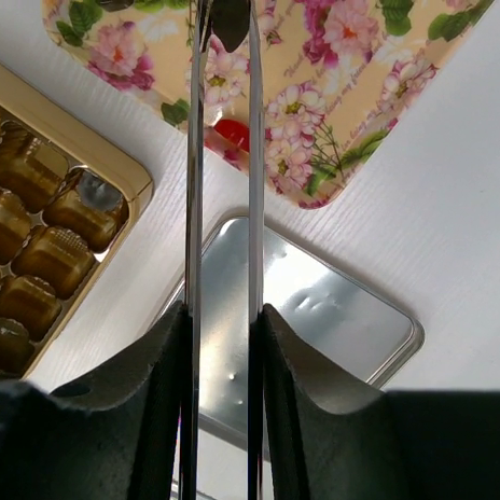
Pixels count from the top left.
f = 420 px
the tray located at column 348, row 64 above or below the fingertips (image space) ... above
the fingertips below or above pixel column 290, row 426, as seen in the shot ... above
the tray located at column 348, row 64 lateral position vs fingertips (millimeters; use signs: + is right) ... +74
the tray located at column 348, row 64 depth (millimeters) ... 256
